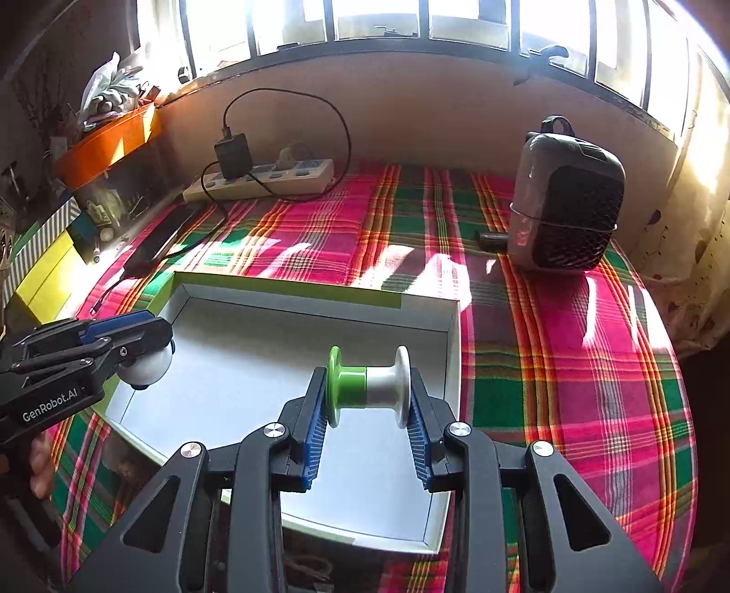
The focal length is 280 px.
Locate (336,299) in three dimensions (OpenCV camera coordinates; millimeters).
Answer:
(-18, -4, 194)

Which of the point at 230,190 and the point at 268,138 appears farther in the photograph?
the point at 268,138

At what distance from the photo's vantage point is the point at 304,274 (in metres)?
0.247

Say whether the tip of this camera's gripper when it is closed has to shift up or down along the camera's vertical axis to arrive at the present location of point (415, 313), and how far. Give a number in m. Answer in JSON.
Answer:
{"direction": "up", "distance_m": 0.032}

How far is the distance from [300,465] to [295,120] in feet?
1.589

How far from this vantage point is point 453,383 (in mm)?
145

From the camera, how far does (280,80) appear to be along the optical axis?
33.0cm

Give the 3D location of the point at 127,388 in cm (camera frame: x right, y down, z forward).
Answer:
(-19.2, 6.7, 16.2)

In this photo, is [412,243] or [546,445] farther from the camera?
[412,243]

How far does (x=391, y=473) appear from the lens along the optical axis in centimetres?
13.7

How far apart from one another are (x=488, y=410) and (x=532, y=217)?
0.154 meters

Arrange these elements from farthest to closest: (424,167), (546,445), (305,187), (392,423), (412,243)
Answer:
(424,167) > (305,187) > (412,243) > (392,423) > (546,445)

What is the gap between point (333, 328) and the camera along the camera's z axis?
20.4cm

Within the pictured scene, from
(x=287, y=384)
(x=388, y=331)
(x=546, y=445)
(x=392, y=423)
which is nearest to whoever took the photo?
(x=546, y=445)

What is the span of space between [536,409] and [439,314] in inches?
3.77

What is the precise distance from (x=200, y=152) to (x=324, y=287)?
491mm

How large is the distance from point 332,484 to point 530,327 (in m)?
0.182

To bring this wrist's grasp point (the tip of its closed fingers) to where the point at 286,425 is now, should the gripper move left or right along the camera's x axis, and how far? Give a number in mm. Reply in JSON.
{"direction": "left", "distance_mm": 24}

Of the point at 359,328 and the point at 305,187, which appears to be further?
the point at 305,187

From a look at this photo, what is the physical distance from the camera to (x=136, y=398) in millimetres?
166

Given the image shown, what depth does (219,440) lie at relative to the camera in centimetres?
15.1

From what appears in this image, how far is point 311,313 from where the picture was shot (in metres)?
0.210

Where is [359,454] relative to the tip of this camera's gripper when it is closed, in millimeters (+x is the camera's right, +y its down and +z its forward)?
(-3, 48, 17)

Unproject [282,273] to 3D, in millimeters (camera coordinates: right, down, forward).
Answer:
(-74, -30, 251)

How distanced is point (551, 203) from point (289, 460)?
23.4 centimetres

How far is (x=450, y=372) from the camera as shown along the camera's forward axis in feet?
0.542

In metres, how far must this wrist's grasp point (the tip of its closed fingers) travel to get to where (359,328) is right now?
0.076
